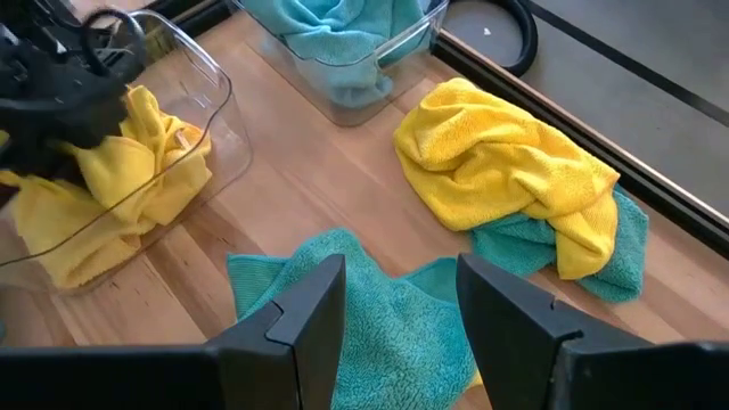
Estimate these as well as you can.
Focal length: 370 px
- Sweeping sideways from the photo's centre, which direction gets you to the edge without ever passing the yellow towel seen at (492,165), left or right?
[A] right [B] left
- B
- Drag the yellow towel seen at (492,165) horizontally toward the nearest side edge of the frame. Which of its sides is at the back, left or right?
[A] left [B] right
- A
